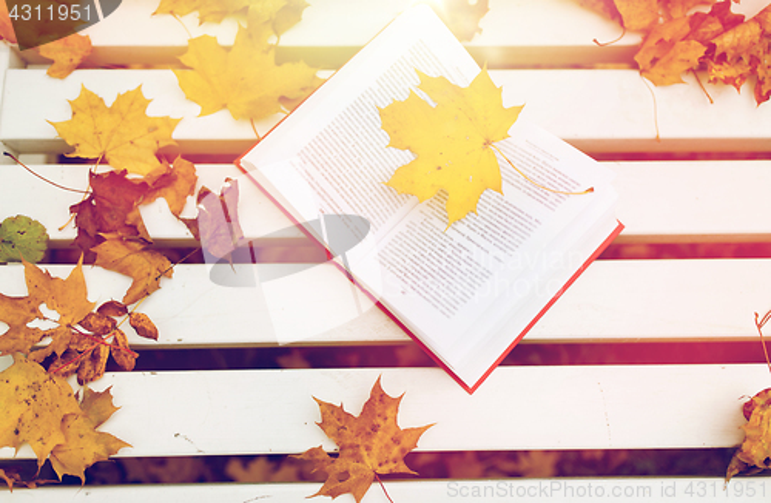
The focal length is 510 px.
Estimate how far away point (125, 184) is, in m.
0.485
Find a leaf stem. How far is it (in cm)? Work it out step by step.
Pixel: (537, 182)
Endpoints: (489, 145), (592, 192)
Span in the image = √((592 − 489)² + (192 − 145)²) = 113 px
Real span ≈ 10.0 cm
Depth = focal length × real span ÷ span in the image = 510 × 10.0 ÷ 113 = 45.1 cm
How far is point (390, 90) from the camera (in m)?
0.490
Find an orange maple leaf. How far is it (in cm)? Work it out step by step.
Pixel: (449, 141)
Endpoints: (447, 224), (483, 70)
Span in the image = √((483 − 447)² + (224 − 70)²) = 158 px
Real span ≈ 13.9 cm
Depth = focal length × real span ÷ span in the image = 510 × 13.9 ÷ 158 = 44.9 cm
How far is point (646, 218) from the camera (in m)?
0.494
